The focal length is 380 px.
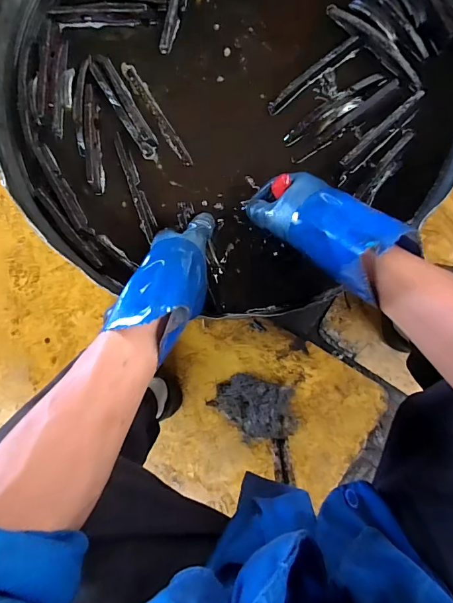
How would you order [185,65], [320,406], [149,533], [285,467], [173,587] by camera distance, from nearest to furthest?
[173,587] → [149,533] → [185,65] → [285,467] → [320,406]

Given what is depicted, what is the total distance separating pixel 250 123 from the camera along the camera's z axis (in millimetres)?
473

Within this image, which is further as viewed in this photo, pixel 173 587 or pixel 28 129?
pixel 28 129

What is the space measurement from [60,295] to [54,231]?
0.43 meters

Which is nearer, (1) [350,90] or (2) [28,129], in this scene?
(1) [350,90]

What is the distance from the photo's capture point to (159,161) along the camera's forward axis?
1.594ft

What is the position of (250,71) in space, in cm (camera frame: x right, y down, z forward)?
(3.1, -29.5, 46.5)

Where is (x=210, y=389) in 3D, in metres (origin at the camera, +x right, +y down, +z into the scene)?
(-0.035, 0.199, 0.876)

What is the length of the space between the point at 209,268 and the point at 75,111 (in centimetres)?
26.9

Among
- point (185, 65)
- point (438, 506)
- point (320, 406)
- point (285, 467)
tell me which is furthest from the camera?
point (320, 406)

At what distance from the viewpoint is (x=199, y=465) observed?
88.8 centimetres

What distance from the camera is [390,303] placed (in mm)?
345

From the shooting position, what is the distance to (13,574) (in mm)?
267

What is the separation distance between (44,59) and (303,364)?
2.355 ft

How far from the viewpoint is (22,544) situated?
278 millimetres

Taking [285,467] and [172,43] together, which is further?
[285,467]

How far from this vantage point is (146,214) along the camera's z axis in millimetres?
490

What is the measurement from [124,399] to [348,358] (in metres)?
0.62

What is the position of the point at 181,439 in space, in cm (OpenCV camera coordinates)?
(-10.4, 31.6, 88.9)

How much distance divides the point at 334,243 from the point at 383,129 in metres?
0.21

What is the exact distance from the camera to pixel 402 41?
439 mm

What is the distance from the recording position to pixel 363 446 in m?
0.85

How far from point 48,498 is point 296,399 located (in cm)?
62.6
